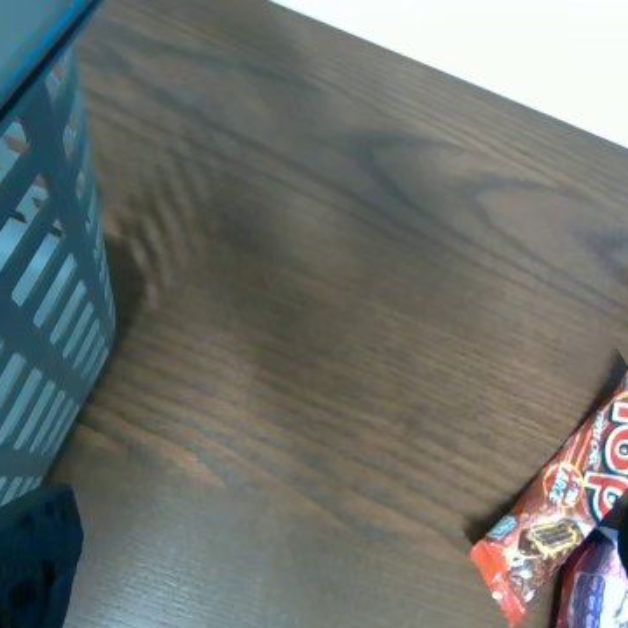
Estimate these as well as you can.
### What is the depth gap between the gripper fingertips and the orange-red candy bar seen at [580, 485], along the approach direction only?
Along the gripper's pointing direction, the orange-red candy bar seen at [580, 485] lies ahead of the fingertips by 19.5 centimetres.

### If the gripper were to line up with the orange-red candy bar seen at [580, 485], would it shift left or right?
Horizontally, the orange-red candy bar seen at [580, 485] is offset from the gripper to the right.

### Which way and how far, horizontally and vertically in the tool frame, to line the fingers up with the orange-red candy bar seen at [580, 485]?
In gripper coordinates, pointing the fingers straight at the orange-red candy bar seen at [580, 485] calls for a shift of 14.2 centimetres to the right and 17.4 centimetres down.

